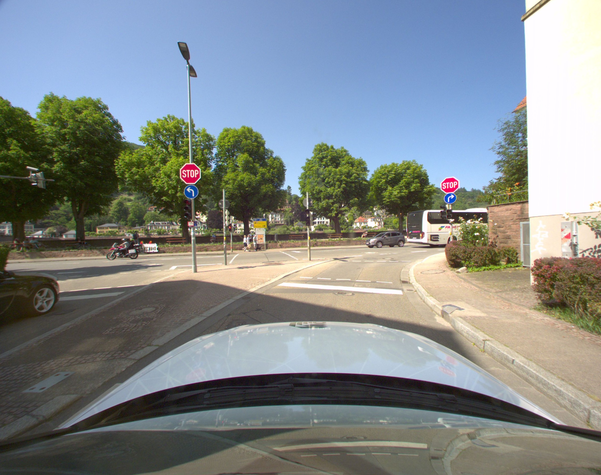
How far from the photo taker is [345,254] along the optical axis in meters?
17.5

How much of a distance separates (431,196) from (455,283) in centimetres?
3366

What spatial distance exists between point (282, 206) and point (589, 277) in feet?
91.9

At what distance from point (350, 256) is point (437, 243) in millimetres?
10178

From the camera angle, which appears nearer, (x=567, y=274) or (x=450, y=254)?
(x=567, y=274)

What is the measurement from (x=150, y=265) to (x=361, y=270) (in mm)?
12833

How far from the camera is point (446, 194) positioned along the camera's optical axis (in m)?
13.1

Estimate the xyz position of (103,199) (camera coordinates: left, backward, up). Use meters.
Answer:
(25.65, -28.75, 4.64)

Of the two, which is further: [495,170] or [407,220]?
[407,220]

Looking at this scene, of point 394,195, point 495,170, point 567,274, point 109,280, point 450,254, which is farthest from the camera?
point 394,195

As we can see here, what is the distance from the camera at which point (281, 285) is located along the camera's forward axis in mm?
7301

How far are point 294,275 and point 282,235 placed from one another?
2723 cm

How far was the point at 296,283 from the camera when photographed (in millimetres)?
7525

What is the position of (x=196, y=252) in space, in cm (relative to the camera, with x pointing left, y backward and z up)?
(1168, -2422, -171)

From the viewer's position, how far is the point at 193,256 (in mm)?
21094

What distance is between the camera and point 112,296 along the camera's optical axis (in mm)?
6398

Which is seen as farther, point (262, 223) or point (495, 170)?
point (262, 223)

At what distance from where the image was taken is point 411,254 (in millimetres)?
16395

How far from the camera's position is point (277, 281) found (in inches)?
310

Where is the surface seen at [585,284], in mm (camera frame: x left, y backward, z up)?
(-3909, -3127, -658)

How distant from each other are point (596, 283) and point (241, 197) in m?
30.3

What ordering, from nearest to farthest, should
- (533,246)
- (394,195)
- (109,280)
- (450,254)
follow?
(533,246) → (450,254) → (109,280) → (394,195)

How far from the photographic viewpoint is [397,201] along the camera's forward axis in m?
34.4
